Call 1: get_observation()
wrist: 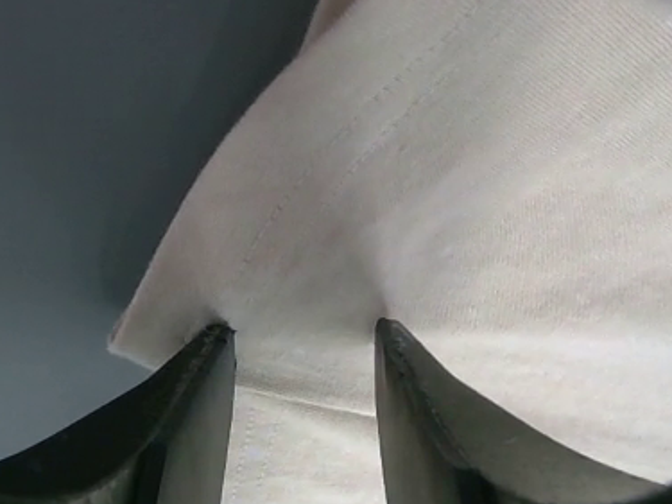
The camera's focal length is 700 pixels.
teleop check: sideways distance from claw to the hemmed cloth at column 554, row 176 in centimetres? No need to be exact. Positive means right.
5
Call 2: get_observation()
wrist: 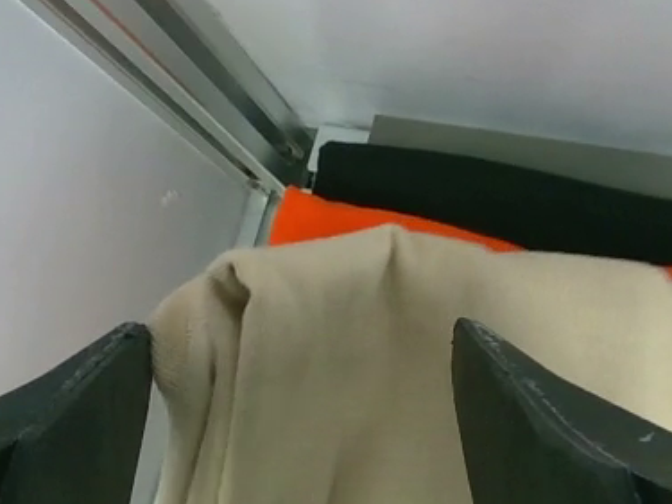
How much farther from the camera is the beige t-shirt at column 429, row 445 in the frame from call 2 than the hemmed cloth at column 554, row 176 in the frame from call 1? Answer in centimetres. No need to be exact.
3
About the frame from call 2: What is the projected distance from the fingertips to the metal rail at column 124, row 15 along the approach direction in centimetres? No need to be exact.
11
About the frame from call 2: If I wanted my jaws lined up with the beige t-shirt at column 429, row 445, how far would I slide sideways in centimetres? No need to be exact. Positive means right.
3
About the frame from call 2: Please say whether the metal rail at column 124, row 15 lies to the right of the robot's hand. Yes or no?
No.
